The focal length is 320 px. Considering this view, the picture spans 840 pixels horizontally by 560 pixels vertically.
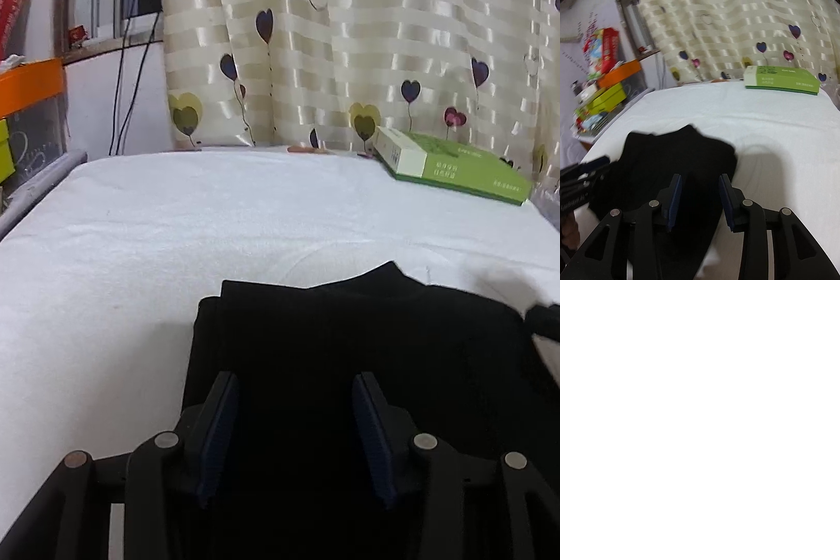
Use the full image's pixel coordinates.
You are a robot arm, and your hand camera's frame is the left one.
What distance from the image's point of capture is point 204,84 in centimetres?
39.9

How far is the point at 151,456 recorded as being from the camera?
6.6 centimetres

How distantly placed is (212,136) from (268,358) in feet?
1.424

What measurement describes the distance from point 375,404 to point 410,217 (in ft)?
0.885

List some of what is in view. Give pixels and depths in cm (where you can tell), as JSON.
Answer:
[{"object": "orange box", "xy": [1, 95]}, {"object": "white terry-textured cloth", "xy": [205, 231], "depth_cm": 26.8}]

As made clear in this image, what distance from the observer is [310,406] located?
122 millimetres

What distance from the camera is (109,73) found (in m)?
0.454

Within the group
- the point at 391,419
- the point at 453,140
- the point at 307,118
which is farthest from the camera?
the point at 453,140

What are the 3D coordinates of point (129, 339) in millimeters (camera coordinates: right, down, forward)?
(-91, 35, 176)

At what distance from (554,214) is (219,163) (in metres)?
0.697

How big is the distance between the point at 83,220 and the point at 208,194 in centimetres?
13.8

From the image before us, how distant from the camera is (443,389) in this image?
13.2 cm

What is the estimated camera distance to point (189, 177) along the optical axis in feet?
1.173

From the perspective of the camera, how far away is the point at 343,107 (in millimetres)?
517

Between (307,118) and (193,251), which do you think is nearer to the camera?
(193,251)

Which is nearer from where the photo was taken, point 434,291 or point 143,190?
point 434,291

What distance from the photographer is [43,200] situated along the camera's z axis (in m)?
0.327

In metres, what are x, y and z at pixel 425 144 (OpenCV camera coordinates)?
(0.213, -0.205, 0.409)
